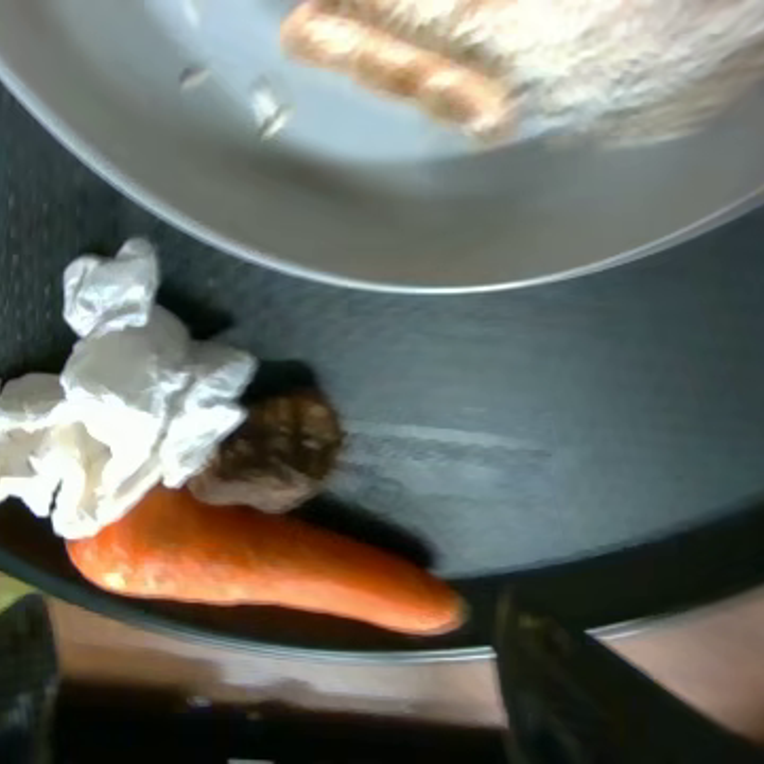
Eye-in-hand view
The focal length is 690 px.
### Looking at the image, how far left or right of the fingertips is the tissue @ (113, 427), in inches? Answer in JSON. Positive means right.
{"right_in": -1.4}

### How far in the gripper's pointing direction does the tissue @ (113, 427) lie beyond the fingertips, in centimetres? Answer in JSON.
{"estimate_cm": 6.0}

